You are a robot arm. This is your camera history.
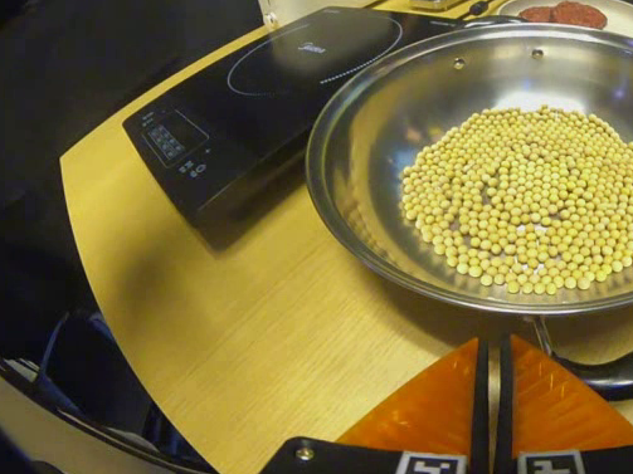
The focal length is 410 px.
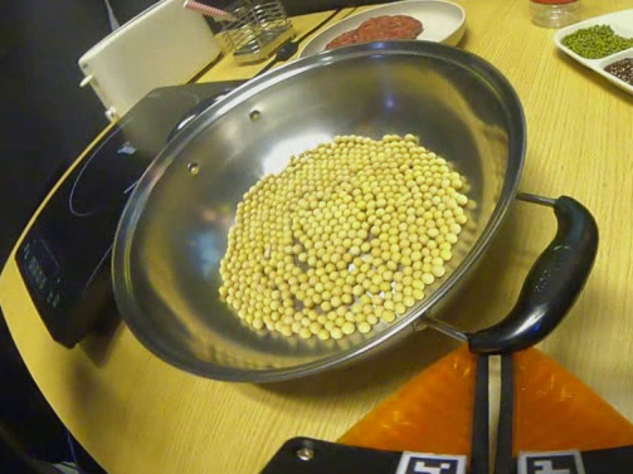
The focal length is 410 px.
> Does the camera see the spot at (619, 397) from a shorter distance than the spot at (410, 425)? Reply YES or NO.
NO
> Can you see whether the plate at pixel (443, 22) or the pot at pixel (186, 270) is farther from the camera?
the plate
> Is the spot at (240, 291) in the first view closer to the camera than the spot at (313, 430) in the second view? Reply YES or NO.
NO
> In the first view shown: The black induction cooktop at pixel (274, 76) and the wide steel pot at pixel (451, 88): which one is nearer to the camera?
the wide steel pot
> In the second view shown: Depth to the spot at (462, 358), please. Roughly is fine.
approx. 13cm
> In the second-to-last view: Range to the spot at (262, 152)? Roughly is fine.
approx. 29cm
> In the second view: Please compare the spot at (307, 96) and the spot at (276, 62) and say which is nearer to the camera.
the spot at (307, 96)
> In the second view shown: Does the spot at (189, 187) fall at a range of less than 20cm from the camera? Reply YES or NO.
NO
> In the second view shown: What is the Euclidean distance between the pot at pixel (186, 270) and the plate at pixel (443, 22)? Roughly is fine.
approx. 42cm
